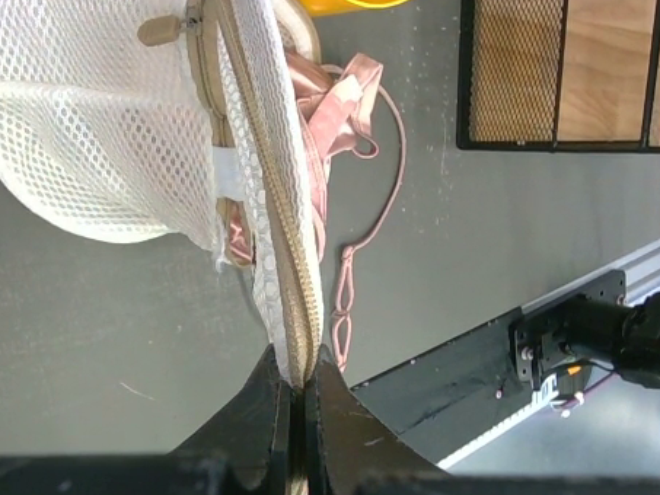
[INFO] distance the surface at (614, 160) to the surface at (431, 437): 37.0 centimetres
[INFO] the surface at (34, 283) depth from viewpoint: 31.9 centimetres
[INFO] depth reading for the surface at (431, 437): 53.4 centimetres
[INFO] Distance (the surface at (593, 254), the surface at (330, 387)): 62.5 centimetres
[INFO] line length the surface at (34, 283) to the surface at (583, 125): 51.9 centimetres
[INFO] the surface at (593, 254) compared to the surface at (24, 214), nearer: the surface at (24, 214)
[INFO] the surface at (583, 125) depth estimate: 58.6 centimetres
